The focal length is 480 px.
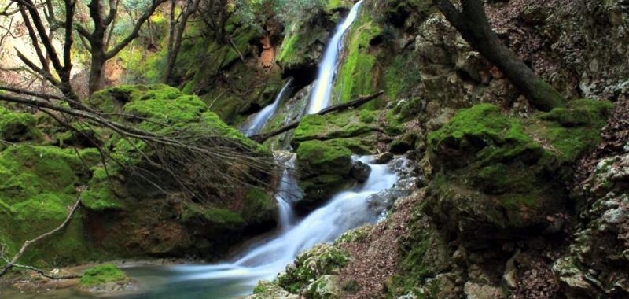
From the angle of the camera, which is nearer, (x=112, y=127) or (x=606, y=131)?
(x=112, y=127)

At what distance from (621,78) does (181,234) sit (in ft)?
30.6

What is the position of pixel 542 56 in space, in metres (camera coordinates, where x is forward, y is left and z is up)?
(7.19, -3.40, 1.39)

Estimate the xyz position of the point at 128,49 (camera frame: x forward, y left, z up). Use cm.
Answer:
(3475, 1338, 722)

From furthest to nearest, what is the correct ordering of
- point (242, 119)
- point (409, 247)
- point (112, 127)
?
1. point (242, 119)
2. point (409, 247)
3. point (112, 127)

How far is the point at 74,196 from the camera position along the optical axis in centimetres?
1148

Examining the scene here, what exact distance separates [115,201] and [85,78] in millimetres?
22779

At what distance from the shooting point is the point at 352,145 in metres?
13.4

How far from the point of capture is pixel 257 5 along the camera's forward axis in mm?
25328

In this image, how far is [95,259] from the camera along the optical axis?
1088 cm

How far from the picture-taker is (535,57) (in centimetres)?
730

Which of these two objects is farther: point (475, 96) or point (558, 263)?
point (475, 96)

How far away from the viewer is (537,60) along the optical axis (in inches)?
285

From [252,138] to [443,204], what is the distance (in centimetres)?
1167

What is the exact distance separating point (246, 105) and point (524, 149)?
19309 millimetres

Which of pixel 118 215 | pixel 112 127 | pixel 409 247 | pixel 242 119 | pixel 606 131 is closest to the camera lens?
pixel 112 127

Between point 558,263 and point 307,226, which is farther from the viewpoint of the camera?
point 307,226

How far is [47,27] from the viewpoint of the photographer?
81.4 ft

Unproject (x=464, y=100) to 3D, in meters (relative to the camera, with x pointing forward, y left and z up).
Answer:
(8.23, -2.55, 0.84)

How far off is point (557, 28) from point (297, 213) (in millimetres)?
7442

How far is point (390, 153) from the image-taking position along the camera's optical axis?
1259cm

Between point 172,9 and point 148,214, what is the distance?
39.5 ft

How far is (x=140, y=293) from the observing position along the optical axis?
28.1ft
